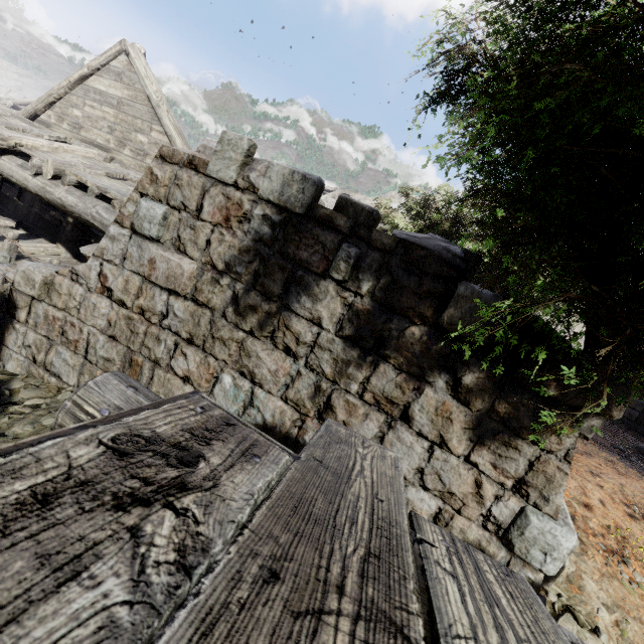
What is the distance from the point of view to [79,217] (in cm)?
666

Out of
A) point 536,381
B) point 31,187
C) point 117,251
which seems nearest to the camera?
point 536,381

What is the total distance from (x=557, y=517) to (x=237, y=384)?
2.90m

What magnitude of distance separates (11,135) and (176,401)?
1031 cm

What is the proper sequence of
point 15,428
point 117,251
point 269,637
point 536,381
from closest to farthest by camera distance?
1. point 269,637
2. point 536,381
3. point 15,428
4. point 117,251

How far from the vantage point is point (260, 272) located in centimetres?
312

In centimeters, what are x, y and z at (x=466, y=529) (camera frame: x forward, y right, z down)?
(269, 121, 173)

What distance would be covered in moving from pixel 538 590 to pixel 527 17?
464 cm

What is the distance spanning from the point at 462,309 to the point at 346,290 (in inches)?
37.9

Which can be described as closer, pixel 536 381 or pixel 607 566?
pixel 536 381

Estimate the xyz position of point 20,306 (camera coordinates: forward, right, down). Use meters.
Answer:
(4.11, -3.84, -0.20)

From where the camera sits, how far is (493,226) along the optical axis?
278cm

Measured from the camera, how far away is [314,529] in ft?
2.89

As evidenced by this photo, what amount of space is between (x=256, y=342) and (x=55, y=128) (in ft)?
41.0

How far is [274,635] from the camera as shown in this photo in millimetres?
565

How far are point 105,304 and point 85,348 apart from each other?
0.63 m

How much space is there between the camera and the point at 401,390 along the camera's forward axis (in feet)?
9.11

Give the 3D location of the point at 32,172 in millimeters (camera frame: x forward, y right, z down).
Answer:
(7023, -6310, -3259)

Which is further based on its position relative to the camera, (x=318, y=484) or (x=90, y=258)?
(x=90, y=258)

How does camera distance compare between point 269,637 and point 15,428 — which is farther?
point 15,428

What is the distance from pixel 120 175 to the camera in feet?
25.8

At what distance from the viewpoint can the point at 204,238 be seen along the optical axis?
3.29 m

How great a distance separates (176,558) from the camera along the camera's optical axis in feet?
2.03
